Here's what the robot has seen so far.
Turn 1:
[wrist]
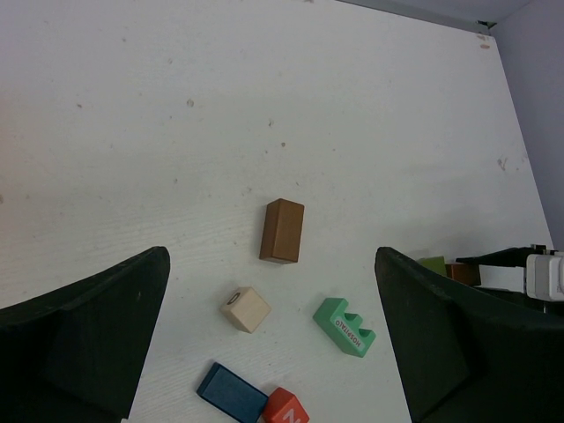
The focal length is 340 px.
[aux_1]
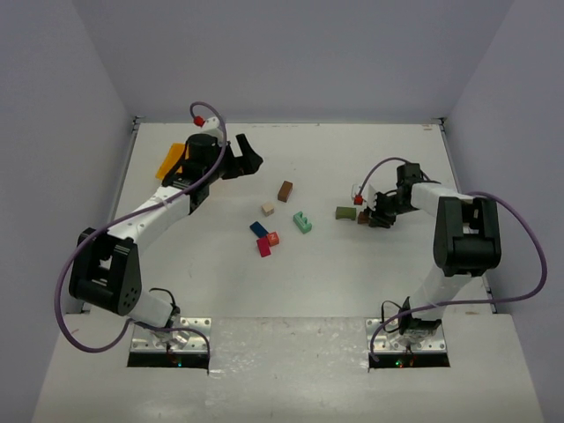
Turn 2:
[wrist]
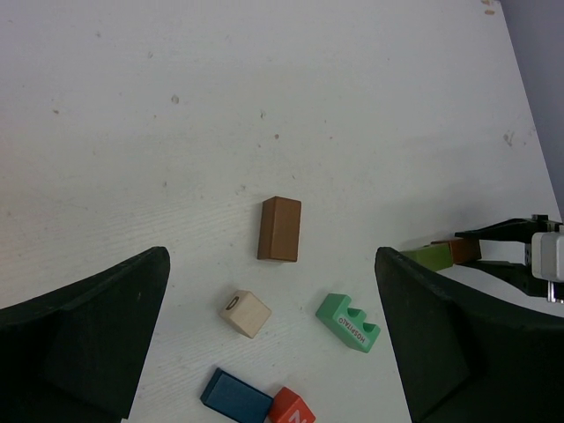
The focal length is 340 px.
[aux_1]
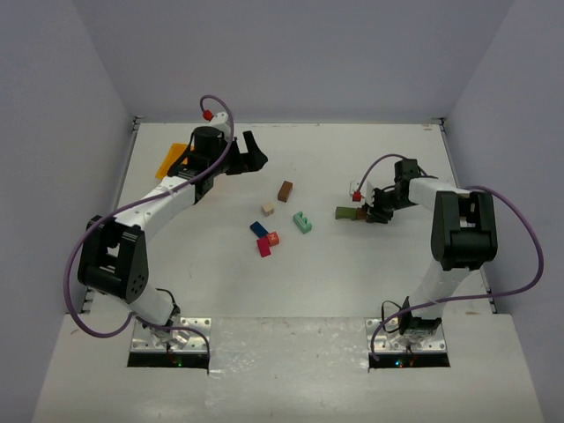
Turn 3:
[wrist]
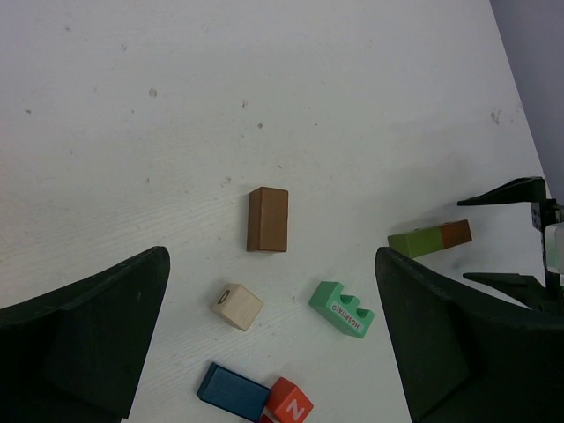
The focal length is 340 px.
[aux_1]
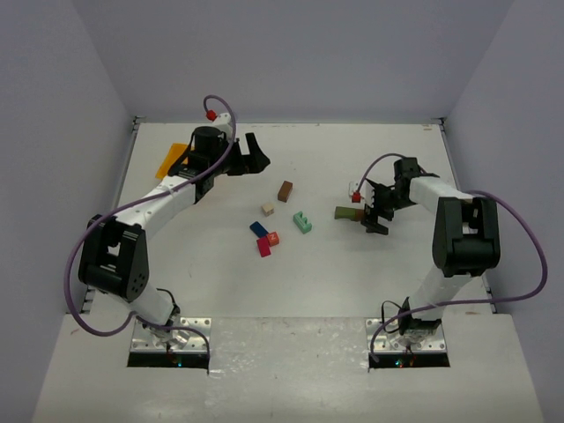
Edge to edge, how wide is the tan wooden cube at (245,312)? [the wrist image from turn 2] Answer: 1.5 inches.
